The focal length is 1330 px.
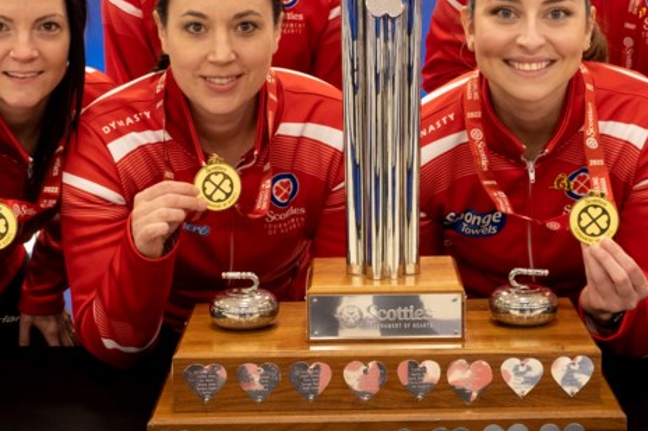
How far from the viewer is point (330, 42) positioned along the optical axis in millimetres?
3322

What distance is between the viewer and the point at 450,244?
2.47 m

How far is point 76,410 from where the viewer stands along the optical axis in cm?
193

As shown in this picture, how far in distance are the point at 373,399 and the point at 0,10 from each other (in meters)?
1.10

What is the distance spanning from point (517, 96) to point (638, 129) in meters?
0.24

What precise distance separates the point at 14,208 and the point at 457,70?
1199 millimetres

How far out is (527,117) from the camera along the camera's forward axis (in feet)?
7.80

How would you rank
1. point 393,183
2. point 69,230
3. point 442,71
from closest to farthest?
point 393,183, point 69,230, point 442,71

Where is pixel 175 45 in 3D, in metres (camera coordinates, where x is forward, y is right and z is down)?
(2.29, -0.25, -0.29)

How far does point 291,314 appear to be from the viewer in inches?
76.2

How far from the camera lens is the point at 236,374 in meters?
1.77

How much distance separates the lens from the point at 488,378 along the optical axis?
5.73 ft

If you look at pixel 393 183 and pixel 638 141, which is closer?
pixel 393 183

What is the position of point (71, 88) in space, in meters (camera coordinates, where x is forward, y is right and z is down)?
(2.50, -0.47, -0.24)

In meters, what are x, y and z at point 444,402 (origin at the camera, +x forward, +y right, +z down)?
(1.76, 0.16, 0.25)

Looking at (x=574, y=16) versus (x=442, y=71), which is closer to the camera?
(x=574, y=16)

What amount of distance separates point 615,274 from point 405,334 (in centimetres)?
35

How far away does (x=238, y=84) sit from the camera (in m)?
2.29

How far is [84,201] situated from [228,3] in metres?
0.41

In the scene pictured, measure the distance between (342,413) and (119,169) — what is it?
2.48 ft

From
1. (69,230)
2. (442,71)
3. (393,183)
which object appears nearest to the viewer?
(393,183)

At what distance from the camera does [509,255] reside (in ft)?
7.97

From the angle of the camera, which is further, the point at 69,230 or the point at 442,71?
the point at 442,71
